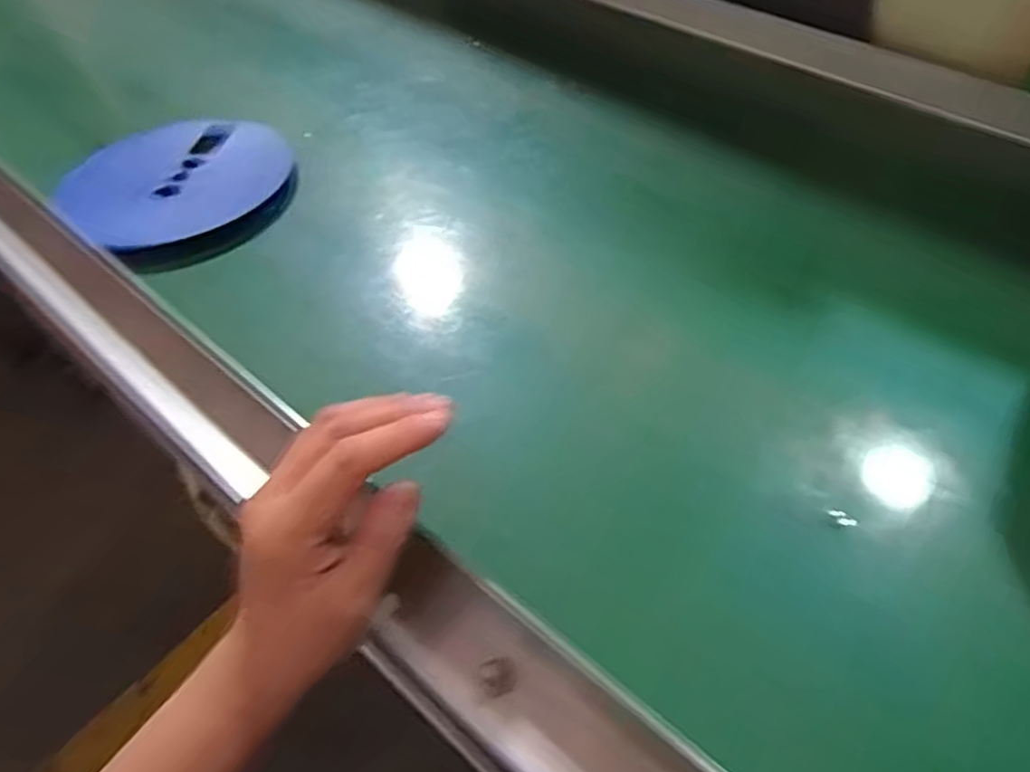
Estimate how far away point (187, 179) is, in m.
0.534
